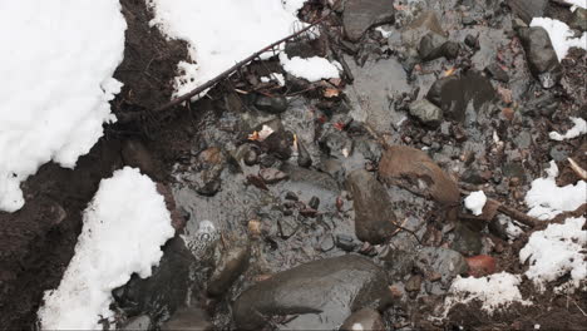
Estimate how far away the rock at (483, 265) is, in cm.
435.9
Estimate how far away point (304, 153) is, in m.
4.727
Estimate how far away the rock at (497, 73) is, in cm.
531.6
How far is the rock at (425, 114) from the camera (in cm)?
494.5
